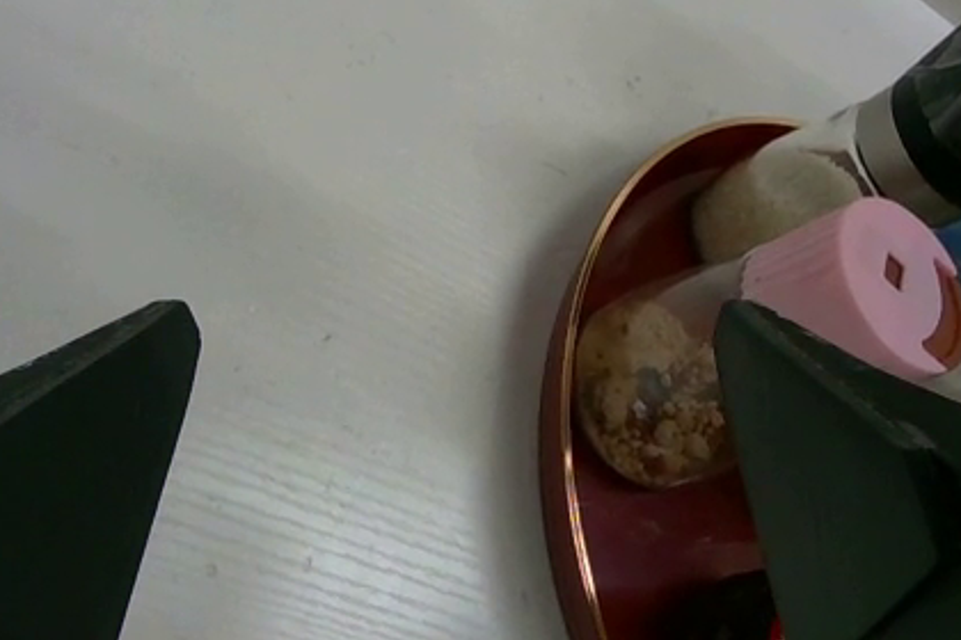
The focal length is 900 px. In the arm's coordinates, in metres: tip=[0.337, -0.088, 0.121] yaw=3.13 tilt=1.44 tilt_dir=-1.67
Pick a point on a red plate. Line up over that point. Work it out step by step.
Red plate: pixel (630, 547)
Spot straight below the gripper: (241, 472)
Error right in the image: about 0.123 m
Error up in the image: about -0.008 m
Image right, in the arm's axes = (cos(yaw), sin(yaw)) = (cos(3.13), sin(3.13)) = (-1.000, 0.012)
Image up, in the arm's axes = (-sin(yaw), cos(yaw)) = (-0.012, -1.000)
Move = error right * image right + error up * image up = 0.123 * (-1.000, 0.012) + (-0.008) * (-0.012, -1.000) = (-0.123, 0.009) m
Target = tip + move = (0.337, -0.088) + (-0.123, 0.009) = (0.214, -0.079) m
Length of the move = sqrt((-0.123)^2 + 0.009^2) = 0.123 m
Lined up already (within 0.02 m)? 0.123 >= 0.02, so no
